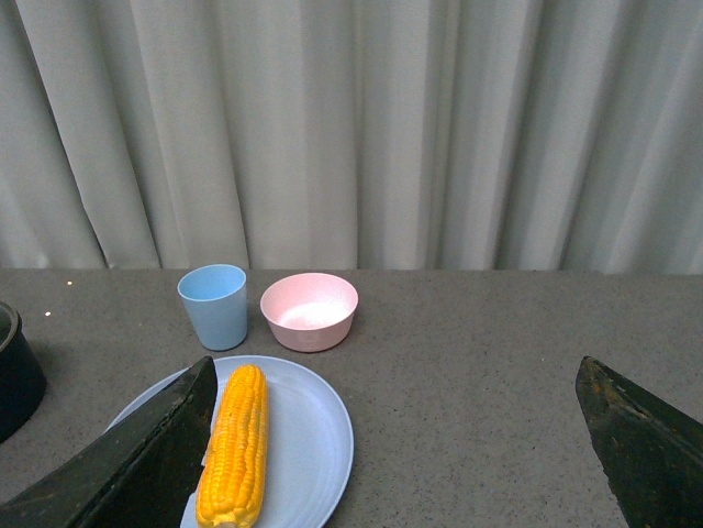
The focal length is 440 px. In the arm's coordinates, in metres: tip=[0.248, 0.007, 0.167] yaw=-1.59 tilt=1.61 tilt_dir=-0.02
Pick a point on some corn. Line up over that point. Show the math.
Corn: pixel (231, 490)
Spot straight below the gripper: below the image
Offset right in the image ~ -0.101 m
Offset up in the image ~ 0.127 m
Image right, in the arm's axes = (cos(yaw), sin(yaw)) = (cos(-1.59), sin(-1.59)) = (-0.019, -1.000)
Image up, in the arm's axes = (-sin(yaw), cos(yaw)) = (1.000, -0.019)
Move = offset right * image right + offset up * image up = -0.101 * (-0.019, -1.000) + 0.127 * (1.000, -0.019) = (0.129, 0.099) m
Goal = tip + move = (0.248, 0.007) + (0.129, 0.099) = (0.377, 0.106) m
Distance to move = sqrt(0.129**2 + 0.099**2) = 0.163 m
Lined up before the move (within 0.02 m)? 0.163 >= 0.02, so no
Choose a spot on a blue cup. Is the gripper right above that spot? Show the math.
Blue cup: pixel (211, 319)
Spot straight below the gripper: below the image
Offset right in the image ~ -0.173 m
Offset up in the image ~ 0.332 m
Image right, in the arm's axes = (cos(yaw), sin(yaw)) = (cos(-1.59), sin(-1.59)) = (-0.019, -1.000)
Image up, in the arm's axes = (-sin(yaw), cos(yaw)) = (1.000, -0.019)
Move = offset right * image right + offset up * image up = -0.173 * (-0.019, -1.000) + 0.332 * (1.000, -0.019) = (0.335, 0.167) m
Goal = tip + move = (0.248, 0.007) + (0.335, 0.167) = (0.583, 0.174) m
Distance to move = sqrt(0.335**2 + 0.167**2) = 0.374 m
Lined up (within 0.02 m)? 0.374 >= 0.02, so no
